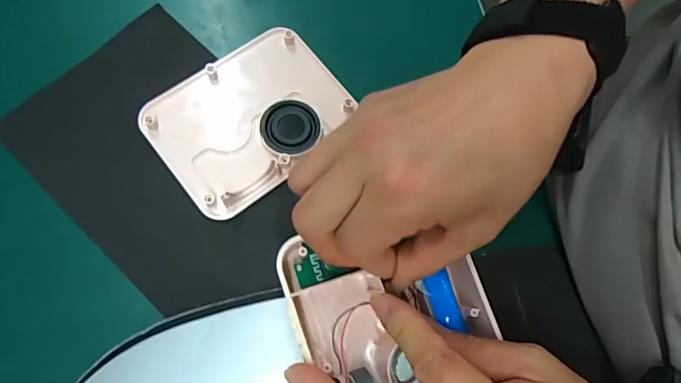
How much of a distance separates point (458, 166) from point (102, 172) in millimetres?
229

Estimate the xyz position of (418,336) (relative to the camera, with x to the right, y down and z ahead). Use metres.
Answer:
(0.036, 0.066, 0.213)

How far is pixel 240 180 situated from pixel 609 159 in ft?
0.73

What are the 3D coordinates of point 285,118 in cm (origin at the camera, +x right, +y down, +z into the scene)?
(-3.7, -4.8, 31.2)

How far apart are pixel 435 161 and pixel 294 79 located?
171 millimetres

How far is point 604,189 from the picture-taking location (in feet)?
0.89

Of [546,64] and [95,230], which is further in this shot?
[95,230]

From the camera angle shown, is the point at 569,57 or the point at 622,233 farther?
the point at 622,233

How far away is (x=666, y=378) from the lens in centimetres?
23.6

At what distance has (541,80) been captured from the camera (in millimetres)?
204

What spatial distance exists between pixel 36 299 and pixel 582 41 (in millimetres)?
328

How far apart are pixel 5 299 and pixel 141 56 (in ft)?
0.58

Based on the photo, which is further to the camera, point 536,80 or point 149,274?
point 149,274

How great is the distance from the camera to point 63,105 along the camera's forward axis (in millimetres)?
310

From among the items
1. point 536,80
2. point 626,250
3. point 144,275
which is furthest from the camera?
point 144,275

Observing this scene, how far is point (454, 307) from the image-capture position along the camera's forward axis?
252 millimetres

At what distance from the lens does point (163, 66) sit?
32.4 centimetres

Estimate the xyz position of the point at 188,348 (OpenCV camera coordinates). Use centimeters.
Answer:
(-9.2, 9.6, 28.4)

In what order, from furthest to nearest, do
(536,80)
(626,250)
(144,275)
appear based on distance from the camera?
1. (144,275)
2. (626,250)
3. (536,80)

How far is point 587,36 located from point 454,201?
0.10 meters

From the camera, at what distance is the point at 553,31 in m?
0.21

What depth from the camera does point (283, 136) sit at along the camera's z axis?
1.010 ft

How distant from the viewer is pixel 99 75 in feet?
1.04
